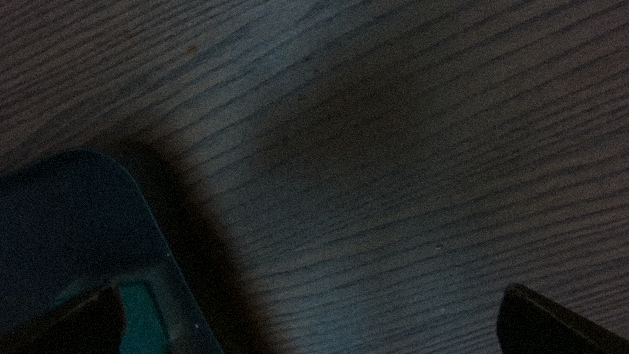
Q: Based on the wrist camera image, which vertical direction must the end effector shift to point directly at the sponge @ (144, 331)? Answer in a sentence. It has to go down to point at the sponge @ (144, 331).
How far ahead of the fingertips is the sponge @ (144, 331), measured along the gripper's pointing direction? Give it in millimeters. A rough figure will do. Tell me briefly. Still 73 mm.
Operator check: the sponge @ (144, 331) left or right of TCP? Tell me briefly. Confirmed: left.
